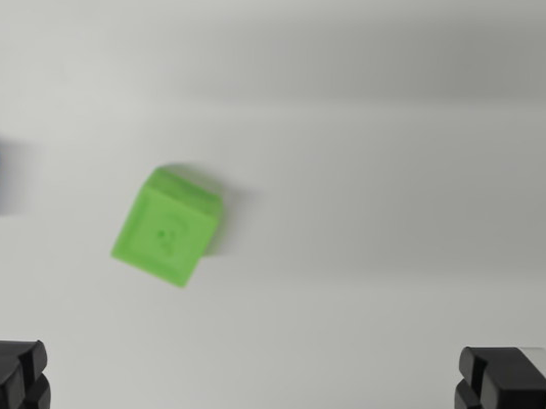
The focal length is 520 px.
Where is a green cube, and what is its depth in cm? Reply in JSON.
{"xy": [172, 220], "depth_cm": 33.7}
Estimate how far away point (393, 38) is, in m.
0.352
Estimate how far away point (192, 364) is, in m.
0.429
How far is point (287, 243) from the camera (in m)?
0.397
